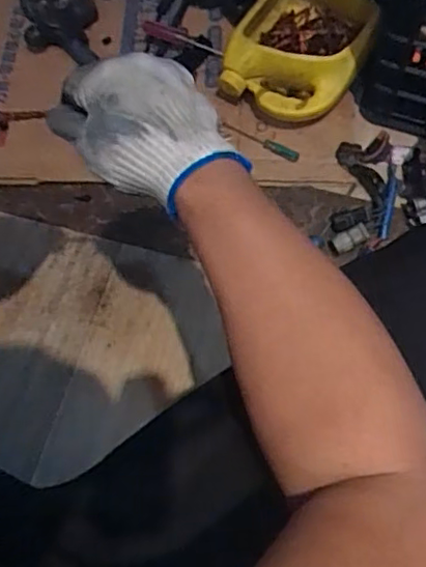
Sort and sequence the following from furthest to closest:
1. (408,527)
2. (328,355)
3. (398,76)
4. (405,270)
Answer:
1. (398,76)
2. (405,270)
3. (328,355)
4. (408,527)

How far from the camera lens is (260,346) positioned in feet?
1.14

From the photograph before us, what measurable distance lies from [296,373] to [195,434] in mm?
154

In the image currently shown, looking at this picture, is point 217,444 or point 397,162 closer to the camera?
point 217,444

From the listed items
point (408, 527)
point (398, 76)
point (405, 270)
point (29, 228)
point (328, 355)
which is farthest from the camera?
point (29, 228)

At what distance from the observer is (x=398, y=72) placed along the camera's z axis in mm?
820

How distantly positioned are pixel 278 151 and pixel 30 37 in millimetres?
405

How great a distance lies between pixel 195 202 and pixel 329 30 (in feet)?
2.15

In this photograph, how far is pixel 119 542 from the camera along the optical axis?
0.43m

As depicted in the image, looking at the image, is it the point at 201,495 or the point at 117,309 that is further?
the point at 117,309

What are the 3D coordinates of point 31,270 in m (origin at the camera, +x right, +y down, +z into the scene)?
(-0.245, -0.021, 0.900)

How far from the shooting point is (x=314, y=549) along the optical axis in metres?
0.27

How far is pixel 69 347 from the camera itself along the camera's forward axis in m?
0.86

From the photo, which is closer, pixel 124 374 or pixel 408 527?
pixel 408 527

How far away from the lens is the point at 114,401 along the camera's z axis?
0.84 meters

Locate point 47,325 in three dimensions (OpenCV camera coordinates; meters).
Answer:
(-0.213, 0.052, 0.867)

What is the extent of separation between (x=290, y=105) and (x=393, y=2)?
0.19m

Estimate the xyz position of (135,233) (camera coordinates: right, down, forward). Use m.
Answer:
(-0.105, -0.070, 0.890)

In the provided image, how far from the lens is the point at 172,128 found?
1.255 feet

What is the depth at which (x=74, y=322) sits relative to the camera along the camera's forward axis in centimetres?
86.7

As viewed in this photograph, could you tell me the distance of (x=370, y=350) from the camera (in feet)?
1.10

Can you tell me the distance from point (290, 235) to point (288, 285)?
0.116 feet

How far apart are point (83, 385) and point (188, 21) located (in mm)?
560
